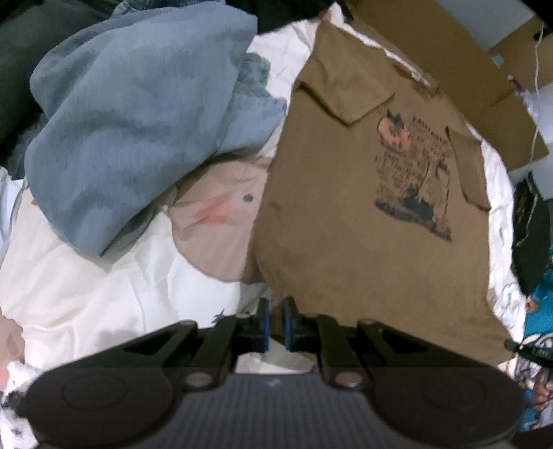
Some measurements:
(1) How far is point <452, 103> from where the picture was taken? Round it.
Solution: ~48 cm
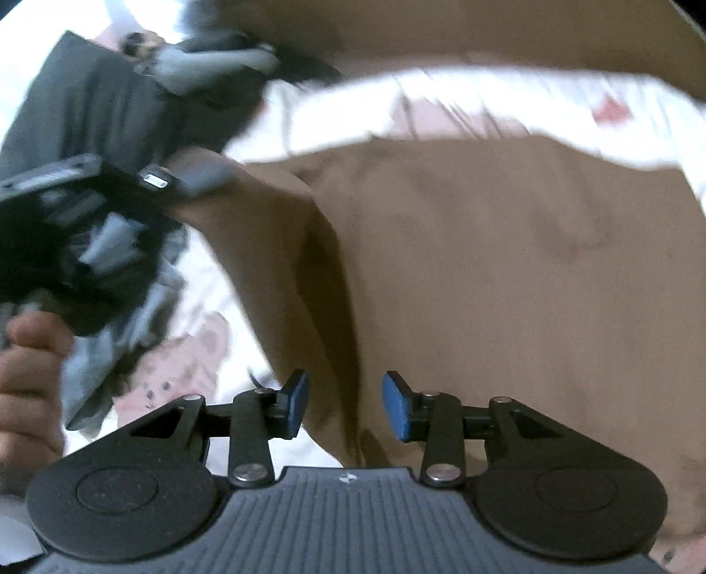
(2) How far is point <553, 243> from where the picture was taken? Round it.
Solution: ~22 cm
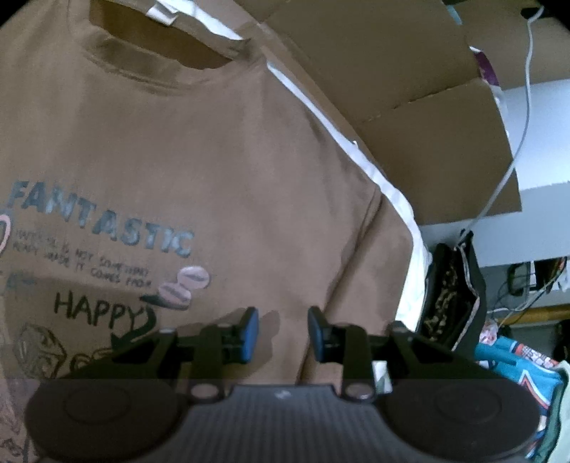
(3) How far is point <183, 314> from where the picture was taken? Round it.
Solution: ~13 cm
